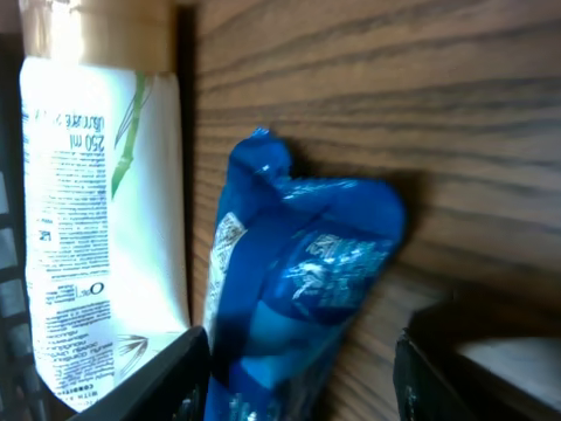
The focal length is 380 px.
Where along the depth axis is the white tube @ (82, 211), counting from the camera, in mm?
The camera is 137mm from the white tube @ (82, 211).
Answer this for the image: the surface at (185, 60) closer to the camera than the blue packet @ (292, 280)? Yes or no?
No.
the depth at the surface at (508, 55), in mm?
Close to 68mm.
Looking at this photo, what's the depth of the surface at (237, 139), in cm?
Looks like 13.3cm.
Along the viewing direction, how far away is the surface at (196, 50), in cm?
It's about 14.0cm away.
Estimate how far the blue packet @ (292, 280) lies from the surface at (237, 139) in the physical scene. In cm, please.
6.7cm
